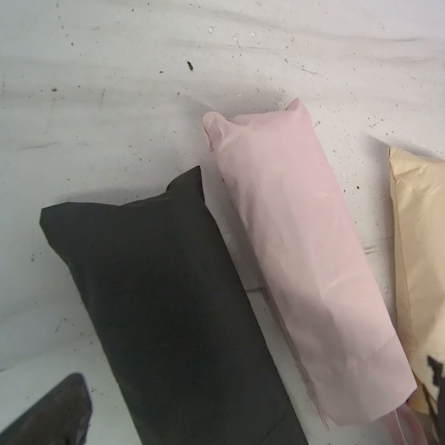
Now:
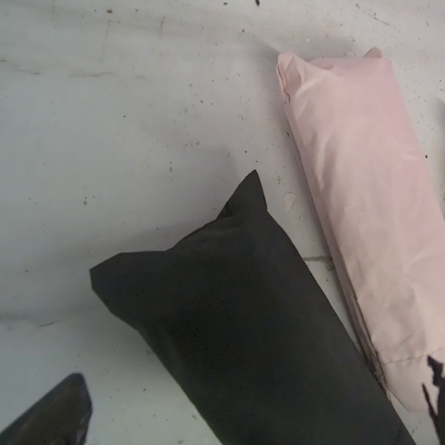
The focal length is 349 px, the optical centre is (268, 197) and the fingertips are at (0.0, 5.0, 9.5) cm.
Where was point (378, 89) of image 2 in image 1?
[293, 138]
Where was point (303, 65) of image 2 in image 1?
[224, 123]
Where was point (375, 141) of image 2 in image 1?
[289, 184]
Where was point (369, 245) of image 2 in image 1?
[289, 275]
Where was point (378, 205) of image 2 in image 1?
[295, 239]
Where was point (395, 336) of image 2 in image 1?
[319, 356]
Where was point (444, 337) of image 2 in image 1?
[363, 353]
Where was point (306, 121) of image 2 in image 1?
[228, 171]
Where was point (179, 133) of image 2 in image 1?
[120, 189]
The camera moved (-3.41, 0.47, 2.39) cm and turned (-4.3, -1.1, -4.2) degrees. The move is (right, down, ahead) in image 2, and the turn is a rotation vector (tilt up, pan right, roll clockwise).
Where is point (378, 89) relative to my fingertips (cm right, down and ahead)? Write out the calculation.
Match in image 1: (293, 138)
Lens distortion: small
Without the rotation = (293, 138) rotated by (4.3, 1.1, 4.2) degrees = (305, 113)
Shift in x = 305 - 378 = -73 px
Pixels from centre = 305 - 268 = 37 px
Depth = (focal length * move right - pixels from centre * move ahead) / shift = (349 * (-3.41) - 37 * 2.39) / (-73) = (-1190.09 - 88.43) / (-73) = -1278.52 / (-73) = 17.5 cm
Right of the camera ≈ 5.5 cm
Down from the camera ≈ -5.1 cm
Offset = (right, down, depth) - fingertips = (5.5, -5.1, 17.5) - (0.0, 5.0, 9.5) = (5.5, -10.1, 8.0) cm
Between the fingers? no
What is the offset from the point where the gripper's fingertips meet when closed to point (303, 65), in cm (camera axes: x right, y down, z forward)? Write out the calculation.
Match in image 1: (224, 123)
Lens distortion: small
Without the rotation = (224, 123) rotated by (4.3, 1.1, 4.2) degrees = (237, 92)
Shift in x = 237 - 303 = -66 px
Pixels from centre = 237 - 268 = -31 px
Depth = (focal length * move right - pixels from centre * move ahead) / shift = (349 * (-3.41) - (-31) * 2.39) / (-66) = (-1190.09 - (-74.09)) / (-66) = -1116 / (-66) = 16.9 cm
Right of the camera ≈ 1.7 cm
Down from the camera ≈ -6.0 cm
Offset = (right, down, depth) - fingertips = (1.7, -6.0, 16.9) - (0.0, 5.0, 9.5) = (1.7, -11.0, 7.4) cm
Between the fingers? no
